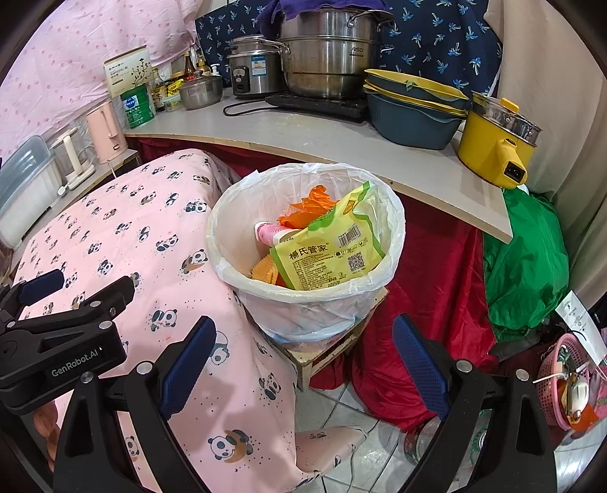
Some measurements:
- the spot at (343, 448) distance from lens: 0.233 m.
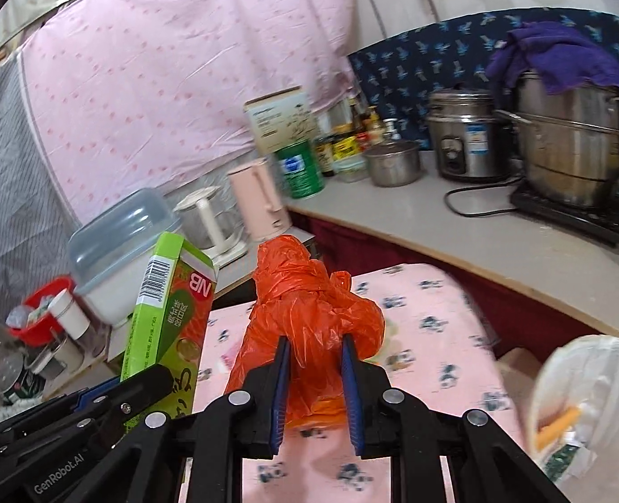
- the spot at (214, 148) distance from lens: 0.921 m.
